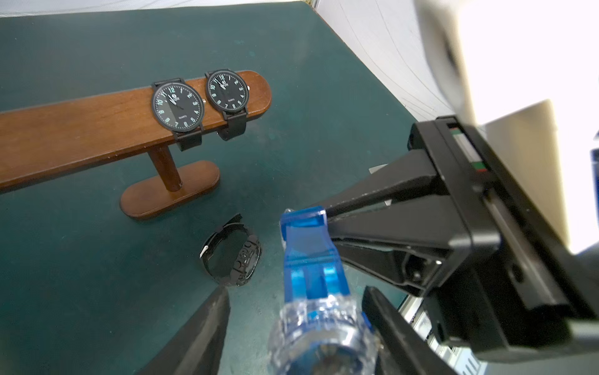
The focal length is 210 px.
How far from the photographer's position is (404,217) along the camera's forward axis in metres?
0.090

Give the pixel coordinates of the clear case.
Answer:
(324, 337)

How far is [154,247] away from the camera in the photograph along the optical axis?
0.864 feet

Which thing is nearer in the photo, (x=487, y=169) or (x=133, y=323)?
(x=487, y=169)

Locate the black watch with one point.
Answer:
(232, 256)

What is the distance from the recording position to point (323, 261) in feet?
0.260

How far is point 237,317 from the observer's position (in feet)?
0.842

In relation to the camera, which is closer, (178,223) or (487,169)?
(487,169)

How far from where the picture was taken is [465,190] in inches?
3.47

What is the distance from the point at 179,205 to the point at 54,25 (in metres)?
0.384

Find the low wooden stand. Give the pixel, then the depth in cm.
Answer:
(97,126), 15.7 cm

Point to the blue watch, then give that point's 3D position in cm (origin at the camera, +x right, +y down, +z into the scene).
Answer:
(307, 260), at (0.5, 2.8, 8.0)

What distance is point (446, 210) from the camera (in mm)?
86

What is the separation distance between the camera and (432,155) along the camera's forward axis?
103 mm

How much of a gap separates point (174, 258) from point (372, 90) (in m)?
0.545

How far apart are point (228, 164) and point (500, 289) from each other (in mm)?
326

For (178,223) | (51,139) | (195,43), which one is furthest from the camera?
(195,43)

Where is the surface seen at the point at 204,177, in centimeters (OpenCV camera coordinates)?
(-13.3, -0.5, 30.6)

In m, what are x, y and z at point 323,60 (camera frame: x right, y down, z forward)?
(0.072, -0.289, 0.539)

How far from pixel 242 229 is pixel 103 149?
0.586 feet

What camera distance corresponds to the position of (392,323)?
2.81 inches
